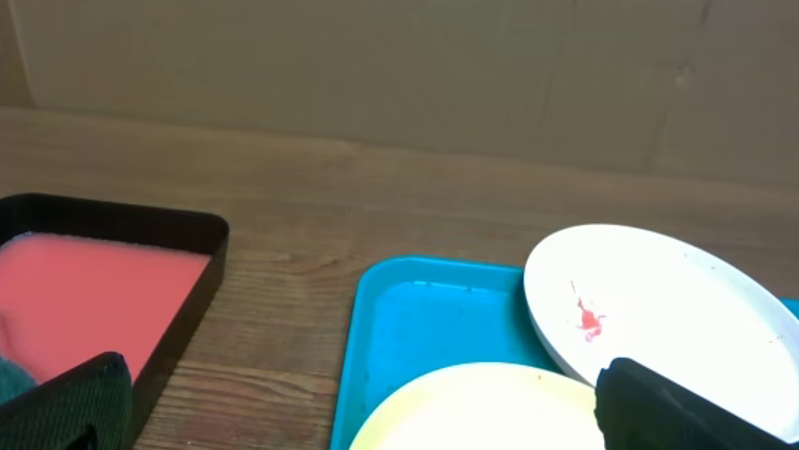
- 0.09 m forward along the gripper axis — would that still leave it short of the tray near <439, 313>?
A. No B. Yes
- B. Yes
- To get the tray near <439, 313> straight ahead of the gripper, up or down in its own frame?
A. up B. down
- B. down
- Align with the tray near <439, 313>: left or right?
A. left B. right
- B. right
